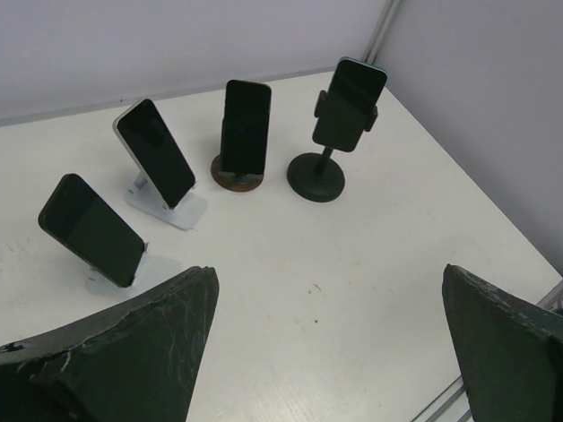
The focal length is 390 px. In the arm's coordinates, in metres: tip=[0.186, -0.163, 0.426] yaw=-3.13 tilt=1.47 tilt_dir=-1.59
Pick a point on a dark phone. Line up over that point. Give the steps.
Dark phone: pixel (77, 219)
Spot straight below the gripper: (222, 411)
Error right in the image ≈ -0.189 m
Error up in the image ≈ 0.156 m
Image right, in the arm's axes = (cos(yaw), sin(yaw)) = (cos(-3.13), sin(-3.13)) = (-1.000, -0.012)
Image up, in the arm's axes = (-sin(yaw), cos(yaw)) = (0.012, -1.000)
Move = error right × image right + error up × image up = -0.189 × (-1.000, -0.012) + 0.156 × (0.012, -1.000) = (0.191, -0.154) m
Target = tip + move = (0.186, -0.163) + (0.191, -0.154) = (0.377, -0.317) m
Distance to move = √(0.191² + (-0.154)²) = 0.245 m
Lined up before the move (within 0.02 m)? 0.245 ≥ 0.02, so no
